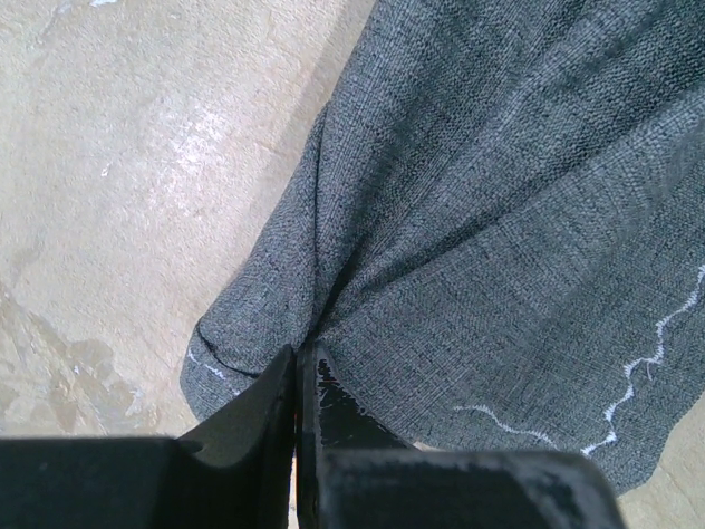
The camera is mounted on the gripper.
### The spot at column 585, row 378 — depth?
Close to 16.6 centimeters.

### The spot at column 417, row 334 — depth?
Close to 14.1 centimeters.

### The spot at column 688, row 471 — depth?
Close to 18.2 centimeters.

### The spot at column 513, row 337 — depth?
Close to 14.3 centimeters.

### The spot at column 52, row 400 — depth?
Close to 19.2 centimeters.

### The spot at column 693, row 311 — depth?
Close to 15.8 centimeters.

